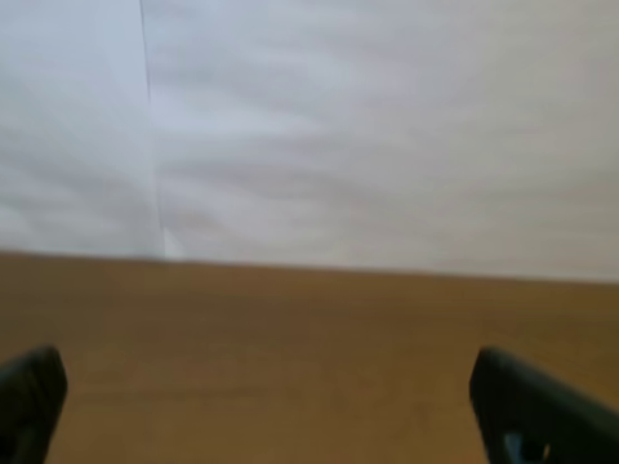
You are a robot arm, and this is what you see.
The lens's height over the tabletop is three hundred ninety-two millimetres.
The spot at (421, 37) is three hundred fifty-seven millimetres above the tabletop.
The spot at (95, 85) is two hundred eighty-eight millimetres above the tabletop.
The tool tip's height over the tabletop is three hundred seventeen millimetres.
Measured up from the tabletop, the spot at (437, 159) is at one hundred ninety-eight millimetres.
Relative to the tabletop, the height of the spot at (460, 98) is two hundred eighty-four millimetres.
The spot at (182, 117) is two hundred forty-six millimetres above the tabletop.
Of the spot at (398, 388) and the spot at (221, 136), the spot at (398, 388) is lower.
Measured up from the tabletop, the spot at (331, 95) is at two hundred eighty-three millimetres.
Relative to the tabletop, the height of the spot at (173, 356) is zero millimetres.
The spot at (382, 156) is one hundred ninety-nine millimetres above the tabletop.
